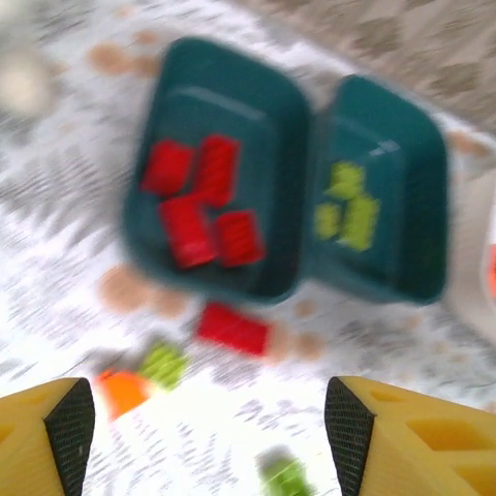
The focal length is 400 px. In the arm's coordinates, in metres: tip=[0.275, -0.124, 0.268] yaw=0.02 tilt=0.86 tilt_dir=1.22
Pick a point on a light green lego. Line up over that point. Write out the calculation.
Light green lego: at (164, 364)
Where the gripper would land: (87, 391)
Error right in the picture: about 0.057 m
Error up in the picture: about 0.020 m
Picture right, in the arm's axes = (cos(yaw), sin(yaw)) = (cos(0.02), sin(0.02)) = (1.000, 0.020)
Picture up, in the arm's axes = (-sin(yaw), cos(yaw)) = (-0.020, 1.000)
Move = error right * picture right + error up * picture up = 0.057 * (1.000, 0.020) + 0.020 * (-0.020, 1.000) = (0.057, 0.021) m
Target = tip + move = (0.275, -0.124) + (0.057, 0.021) = (0.332, -0.103) m
Distance to move = sqrt(0.057^2 + 0.021^2) = 0.061 m
Already lined up (within 0.02 m)? 0.061 >= 0.02, so no
